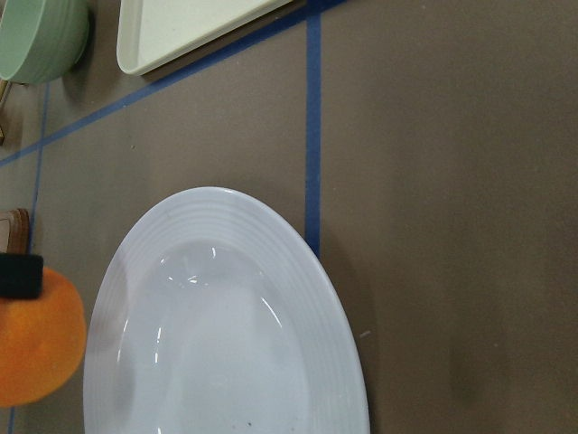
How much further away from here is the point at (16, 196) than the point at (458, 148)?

Relative to the camera, the point at (16, 196) is deeper than the point at (458, 148) by 34.4 centimeters.

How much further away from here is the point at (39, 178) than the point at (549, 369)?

Relative to the camera, the point at (39, 178) is deeper than the point at (549, 369) by 33.3 centimeters.

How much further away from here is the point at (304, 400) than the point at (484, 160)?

Relative to the camera, the point at (304, 400) is deeper than the point at (484, 160) by 3.1 centimeters.

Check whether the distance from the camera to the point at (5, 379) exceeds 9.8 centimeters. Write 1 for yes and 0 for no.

1

